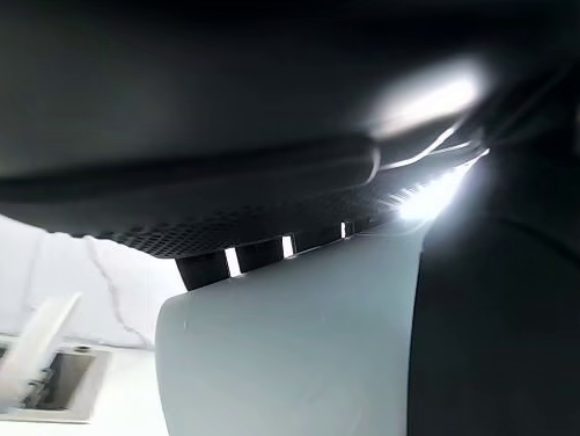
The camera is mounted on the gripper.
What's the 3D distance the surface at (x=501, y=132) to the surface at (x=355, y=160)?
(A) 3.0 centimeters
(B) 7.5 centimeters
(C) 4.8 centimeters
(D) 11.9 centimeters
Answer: A
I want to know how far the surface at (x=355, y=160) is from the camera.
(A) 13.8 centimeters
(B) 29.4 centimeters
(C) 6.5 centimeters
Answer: C
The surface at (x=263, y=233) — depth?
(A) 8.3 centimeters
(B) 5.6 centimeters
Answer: A
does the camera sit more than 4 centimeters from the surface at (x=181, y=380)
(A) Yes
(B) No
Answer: A
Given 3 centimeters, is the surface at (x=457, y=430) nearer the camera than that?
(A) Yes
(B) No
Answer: B
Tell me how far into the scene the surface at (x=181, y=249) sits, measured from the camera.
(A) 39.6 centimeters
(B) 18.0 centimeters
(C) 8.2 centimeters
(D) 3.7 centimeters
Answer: C
